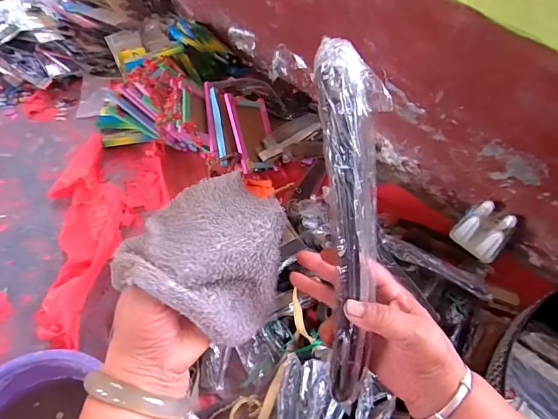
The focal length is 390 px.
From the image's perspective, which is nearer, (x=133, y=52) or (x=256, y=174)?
(x=256, y=174)

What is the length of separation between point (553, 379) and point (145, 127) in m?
1.212

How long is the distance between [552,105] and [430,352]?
31.13 inches

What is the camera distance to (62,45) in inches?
49.73

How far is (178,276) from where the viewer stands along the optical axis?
24.3 centimetres

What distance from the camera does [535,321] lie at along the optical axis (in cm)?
91.4

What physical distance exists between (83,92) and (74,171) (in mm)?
411

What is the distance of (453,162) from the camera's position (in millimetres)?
1051

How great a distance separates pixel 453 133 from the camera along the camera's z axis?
1.008 metres

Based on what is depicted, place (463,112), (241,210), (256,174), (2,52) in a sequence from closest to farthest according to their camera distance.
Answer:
(241,210) < (463,112) < (256,174) < (2,52)

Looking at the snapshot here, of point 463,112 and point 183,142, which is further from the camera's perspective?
point 183,142

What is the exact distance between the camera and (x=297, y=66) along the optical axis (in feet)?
4.255

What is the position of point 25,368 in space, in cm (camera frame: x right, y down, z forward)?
(-46.9, 29.4, 71.3)

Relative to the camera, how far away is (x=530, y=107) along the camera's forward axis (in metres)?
0.860

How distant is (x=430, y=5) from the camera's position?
0.893m

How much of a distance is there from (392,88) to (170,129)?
608mm

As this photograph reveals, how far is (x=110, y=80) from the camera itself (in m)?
1.372

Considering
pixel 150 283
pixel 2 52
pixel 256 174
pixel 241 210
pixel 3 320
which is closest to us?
pixel 150 283

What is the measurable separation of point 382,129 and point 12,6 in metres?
1.270

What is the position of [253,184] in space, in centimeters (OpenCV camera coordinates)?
(-7.2, -7.0, 110.7)

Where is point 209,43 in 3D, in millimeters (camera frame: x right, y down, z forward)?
(-262, -628, 1460)

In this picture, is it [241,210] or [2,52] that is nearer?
[241,210]

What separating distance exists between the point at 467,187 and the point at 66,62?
1.316 meters
